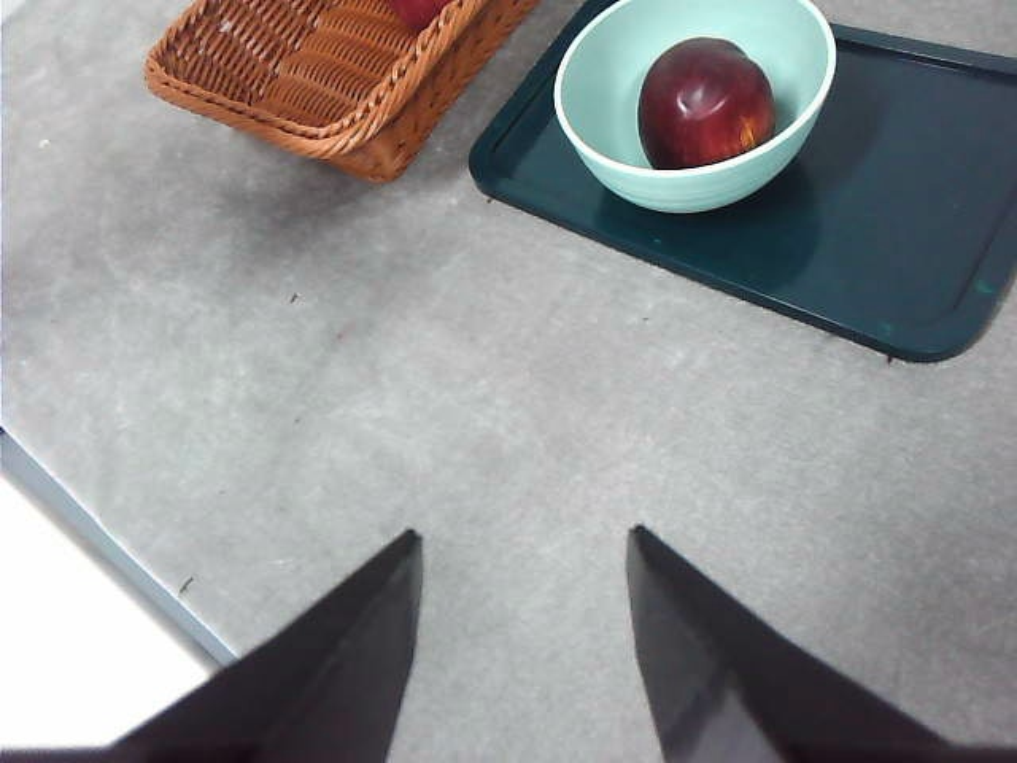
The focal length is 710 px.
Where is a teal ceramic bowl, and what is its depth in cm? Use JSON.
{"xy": [785, 35], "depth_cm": 32.9}
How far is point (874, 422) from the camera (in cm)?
28.8
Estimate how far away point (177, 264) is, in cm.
44.3
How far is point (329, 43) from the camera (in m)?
0.481
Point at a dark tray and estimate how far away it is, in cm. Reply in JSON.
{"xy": [881, 242], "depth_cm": 31.6}
